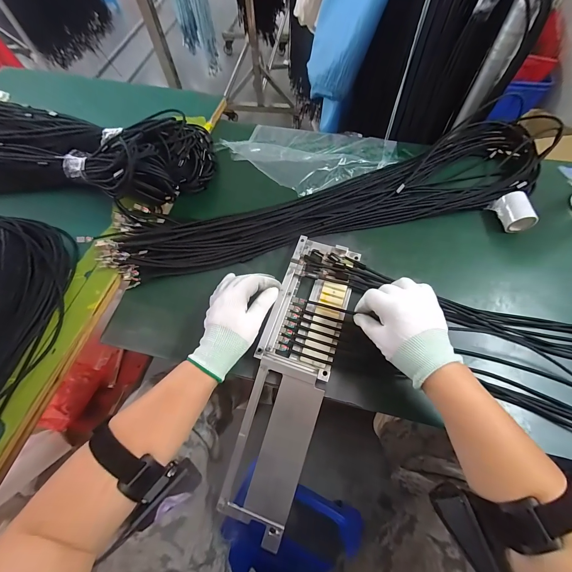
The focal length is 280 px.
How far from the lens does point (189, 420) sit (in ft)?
1.005

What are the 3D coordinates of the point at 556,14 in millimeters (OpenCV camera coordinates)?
(1522, -1527, 1573)

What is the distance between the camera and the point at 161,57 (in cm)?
104.7

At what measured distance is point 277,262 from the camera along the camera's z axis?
0.447 metres

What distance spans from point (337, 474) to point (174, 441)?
97.9cm

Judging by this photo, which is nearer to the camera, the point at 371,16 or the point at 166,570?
the point at 166,570

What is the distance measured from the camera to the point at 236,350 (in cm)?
32.9

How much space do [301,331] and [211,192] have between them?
39.6 cm

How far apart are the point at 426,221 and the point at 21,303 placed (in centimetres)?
61.7

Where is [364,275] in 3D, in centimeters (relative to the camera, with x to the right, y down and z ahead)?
(11.8, -1.7, 42.0)

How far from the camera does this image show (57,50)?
1.612 m

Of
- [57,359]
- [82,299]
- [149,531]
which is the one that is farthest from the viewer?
[82,299]

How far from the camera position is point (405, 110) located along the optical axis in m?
0.612

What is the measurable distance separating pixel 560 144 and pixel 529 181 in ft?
2.864

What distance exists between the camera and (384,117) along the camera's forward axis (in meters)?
0.689

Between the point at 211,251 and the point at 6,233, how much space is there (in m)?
0.284

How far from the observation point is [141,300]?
0.419 metres

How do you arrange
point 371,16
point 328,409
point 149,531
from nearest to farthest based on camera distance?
point 149,531 < point 371,16 < point 328,409

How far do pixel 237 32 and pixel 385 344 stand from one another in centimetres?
271.0

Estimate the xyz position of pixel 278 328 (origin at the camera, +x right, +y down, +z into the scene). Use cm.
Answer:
(-1.0, 5.8, 38.2)

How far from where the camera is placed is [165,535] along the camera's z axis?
0.323 m

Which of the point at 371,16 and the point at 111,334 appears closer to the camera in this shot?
the point at 111,334

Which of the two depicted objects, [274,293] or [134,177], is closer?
[274,293]
